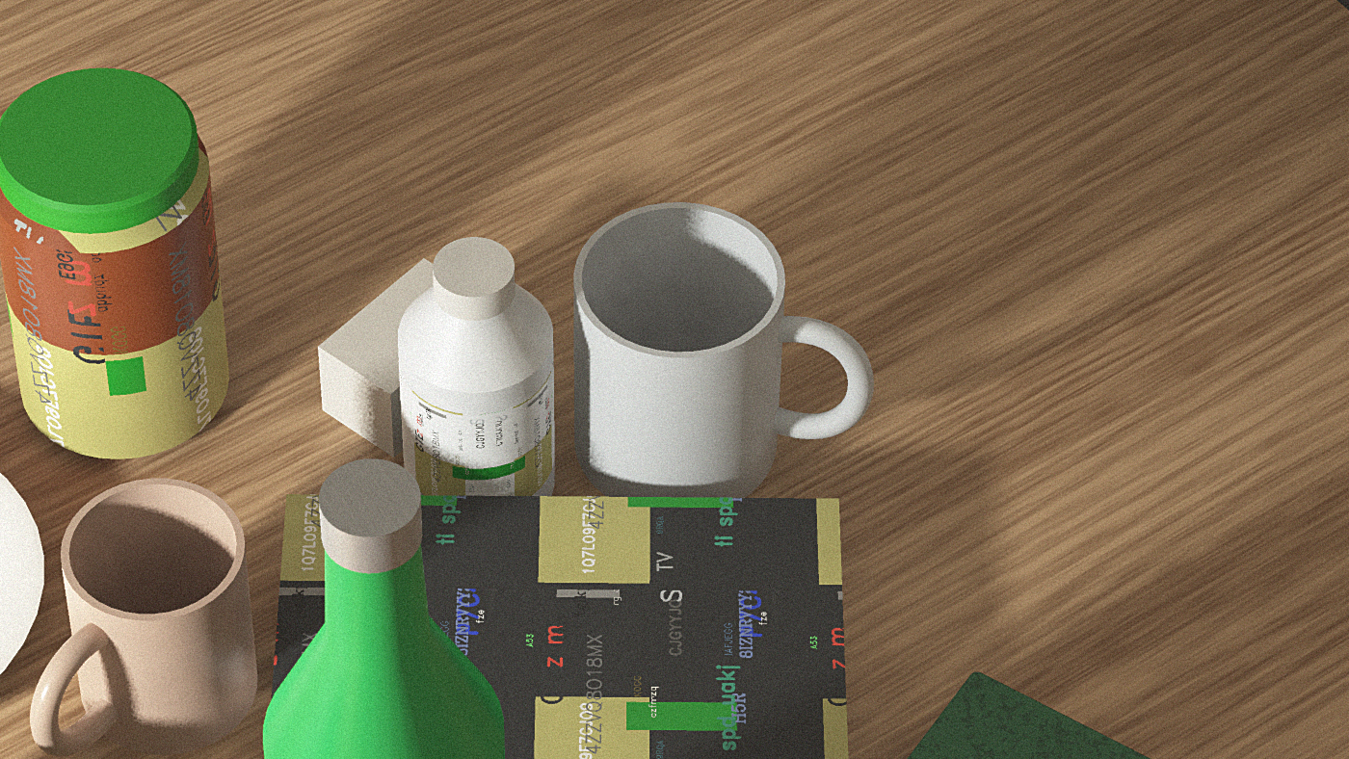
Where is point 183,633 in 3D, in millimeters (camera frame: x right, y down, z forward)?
(-174, 90, 1510)

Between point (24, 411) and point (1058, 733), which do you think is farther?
point (24, 411)

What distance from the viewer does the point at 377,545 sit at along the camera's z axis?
49.05 inches

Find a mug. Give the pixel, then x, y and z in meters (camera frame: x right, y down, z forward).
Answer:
[152, 657], at (-0.186, 0.099, 1.516)

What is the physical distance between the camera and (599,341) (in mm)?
1581

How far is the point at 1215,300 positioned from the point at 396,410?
0.338m

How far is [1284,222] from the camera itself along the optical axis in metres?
1.747

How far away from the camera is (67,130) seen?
1571 mm

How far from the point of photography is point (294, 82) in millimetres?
1792

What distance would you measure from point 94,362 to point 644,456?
0.690 ft

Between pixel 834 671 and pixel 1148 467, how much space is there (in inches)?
6.95

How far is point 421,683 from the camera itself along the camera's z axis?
1.297m

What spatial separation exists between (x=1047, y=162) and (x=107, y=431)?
16.20 inches

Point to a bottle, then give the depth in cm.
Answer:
[477, 379], 156.6 cm

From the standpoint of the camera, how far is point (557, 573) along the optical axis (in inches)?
62.48

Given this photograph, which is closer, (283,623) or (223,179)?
(283,623)

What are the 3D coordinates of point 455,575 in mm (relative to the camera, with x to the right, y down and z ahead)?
(-82, 73, 1586)

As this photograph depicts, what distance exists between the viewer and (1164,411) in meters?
1.678

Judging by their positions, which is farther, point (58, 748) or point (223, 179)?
point (223, 179)
